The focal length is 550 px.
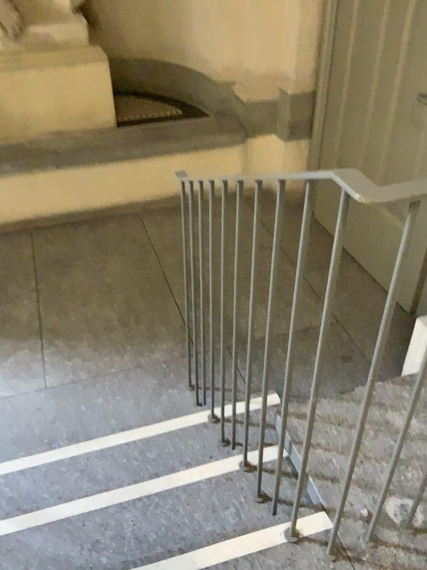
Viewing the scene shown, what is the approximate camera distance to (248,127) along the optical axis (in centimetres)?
363

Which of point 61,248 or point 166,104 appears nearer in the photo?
point 61,248

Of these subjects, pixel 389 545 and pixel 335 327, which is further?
pixel 335 327

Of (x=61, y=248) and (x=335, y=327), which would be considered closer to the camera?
(x=335, y=327)

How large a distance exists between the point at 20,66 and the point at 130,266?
4.42ft

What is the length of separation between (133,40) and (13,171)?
1491mm

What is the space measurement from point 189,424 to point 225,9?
2.61 meters

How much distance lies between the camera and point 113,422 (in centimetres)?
228

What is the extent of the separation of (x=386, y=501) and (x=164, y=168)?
8.89ft

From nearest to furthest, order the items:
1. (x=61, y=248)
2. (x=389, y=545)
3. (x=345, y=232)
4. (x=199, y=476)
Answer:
(x=389, y=545) → (x=199, y=476) → (x=345, y=232) → (x=61, y=248)

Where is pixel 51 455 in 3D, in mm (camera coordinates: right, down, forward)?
(-581, 611, 1959)

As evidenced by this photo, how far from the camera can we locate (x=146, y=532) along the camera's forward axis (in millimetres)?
1567

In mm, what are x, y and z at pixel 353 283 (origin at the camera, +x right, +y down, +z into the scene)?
(761, -6, 2978)

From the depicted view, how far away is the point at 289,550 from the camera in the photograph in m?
1.38

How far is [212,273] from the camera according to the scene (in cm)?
174

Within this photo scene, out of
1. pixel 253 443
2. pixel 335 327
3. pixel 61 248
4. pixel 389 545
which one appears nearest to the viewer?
pixel 389 545

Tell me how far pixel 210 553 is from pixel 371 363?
0.75 metres

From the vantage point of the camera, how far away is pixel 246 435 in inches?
78.8

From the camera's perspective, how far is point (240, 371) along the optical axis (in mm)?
2254

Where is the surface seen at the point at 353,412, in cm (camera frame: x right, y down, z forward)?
(45, 41, 176)

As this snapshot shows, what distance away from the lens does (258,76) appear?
11.4 ft

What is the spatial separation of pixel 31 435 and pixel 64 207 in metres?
1.76

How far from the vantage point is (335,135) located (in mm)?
3120
